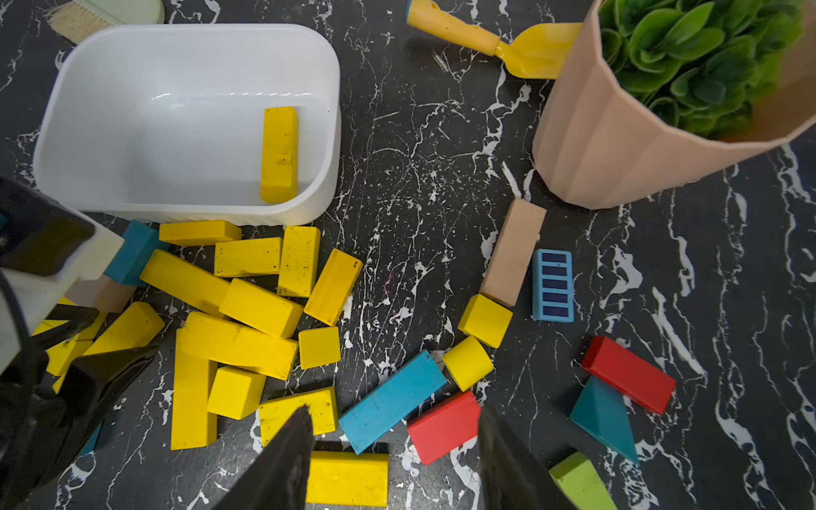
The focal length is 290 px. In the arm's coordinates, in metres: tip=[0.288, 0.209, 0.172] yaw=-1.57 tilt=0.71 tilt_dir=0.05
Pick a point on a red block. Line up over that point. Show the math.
Red block: at (443, 426)
Going straight down, the gripper lands at: (404, 371)
Gap right in the picture ≈ 0.030 m
Gap up in the picture ≈ -0.039 m
Picture right, in the arm's axes = (cos(yaw), sin(yaw)) = (cos(-1.57), sin(-1.57)) = (0.001, -1.000)
Picture up, in the arm's axes = (-sin(yaw), cos(yaw)) = (1.000, 0.001)
Move = gap right × picture right + gap up × picture up = 0.030 × (0.001, -1.000) + (-0.039) × (1.000, 0.001) = (-0.039, -0.030) m
New position = tip + move = (0.288, 0.209) + (-0.039, -0.030) = (0.249, 0.179) m
Length of the move = √((-0.039)² + (-0.030)²) = 0.049 m
Lined up before moving (within 0.02 m)? 0.049 ≥ 0.02, so no
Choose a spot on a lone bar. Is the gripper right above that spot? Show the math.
Lone bar: at (278, 155)
Going straight down, the gripper lands at: (404, 371)
Gap right in the picture ≈ -0.123 m
Gap up in the picture ≈ 0.183 m
Picture right, in the arm's axes = (cos(yaw), sin(yaw)) = (cos(-1.57), sin(-1.57)) = (0.001, -1.000)
Picture up, in the arm's axes = (-sin(yaw), cos(yaw)) = (1.000, 0.001)
Move = gap right × picture right + gap up × picture up = -0.123 × (0.001, -1.000) + 0.183 × (1.000, 0.001) = (0.183, 0.123) m
New position = tip + move = (0.288, 0.209) + (0.183, 0.123) = (0.471, 0.332) m
Length of the move = √(0.183² + 0.123²) = 0.220 m
Lined up (within 0.02 m)? 0.220 ≥ 0.02, so no
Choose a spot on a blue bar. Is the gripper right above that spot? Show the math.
Blue bar: at (390, 402)
Going straight down, the gripper lands at: (404, 371)
Gap right in the picture ≈ -0.012 m
Gap up in the picture ≈ -0.023 m
Picture right, in the arm's axes = (cos(yaw), sin(yaw)) = (cos(-1.57), sin(-1.57)) = (0.001, -1.000)
Picture up, in the arm's axes = (-sin(yaw), cos(yaw)) = (1.000, 0.001)
Move = gap right × picture right + gap up × picture up = -0.012 × (0.001, -1.000) + (-0.023) × (1.000, 0.001) = (-0.023, 0.012) m
New position = tip + move = (0.288, 0.209) + (-0.023, 0.012) = (0.265, 0.221) m
Length of the move = √((-0.023)² + 0.012²) = 0.026 m
Lined up (within 0.02 m)? 0.026 ≥ 0.02, so no
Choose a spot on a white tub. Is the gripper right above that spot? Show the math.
White tub: at (197, 213)
Going straight down, the gripper lands at: (404, 371)
Gap right in the picture ≈ -0.160 m
Gap up in the picture ≈ 0.110 m
Picture right, in the arm's axes = (cos(yaw), sin(yaw)) = (cos(-1.57), sin(-1.57)) = (0.001, -1.000)
Picture up, in the arm's axes = (-sin(yaw), cos(yaw)) = (1.000, 0.001)
Move = gap right × picture right + gap up × picture up = -0.160 × (0.001, -1.000) + 0.110 × (1.000, 0.001) = (0.110, 0.160) m
New position = tip + move = (0.288, 0.209) + (0.110, 0.160) = (0.398, 0.369) m
Length of the move = √(0.110² + 0.160²) = 0.194 m
Lined up (within 0.02 m)? 0.194 ≥ 0.02, so no
